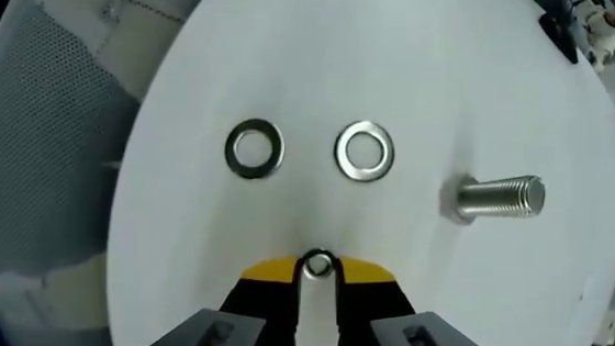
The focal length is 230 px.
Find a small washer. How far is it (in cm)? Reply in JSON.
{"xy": [360, 127], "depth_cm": 13.6}
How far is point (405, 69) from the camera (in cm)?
14.5
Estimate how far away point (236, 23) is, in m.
0.15
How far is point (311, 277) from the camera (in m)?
0.12
